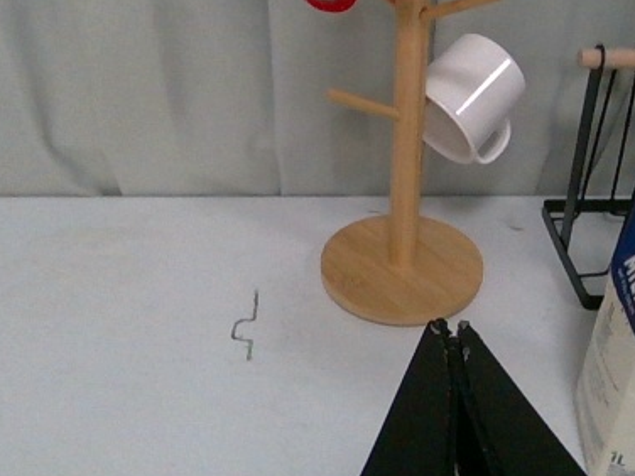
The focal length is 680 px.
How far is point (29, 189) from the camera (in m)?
0.606
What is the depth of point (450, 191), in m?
0.625
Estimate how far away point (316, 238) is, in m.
0.568
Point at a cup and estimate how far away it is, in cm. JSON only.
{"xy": [473, 81], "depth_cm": 46.3}
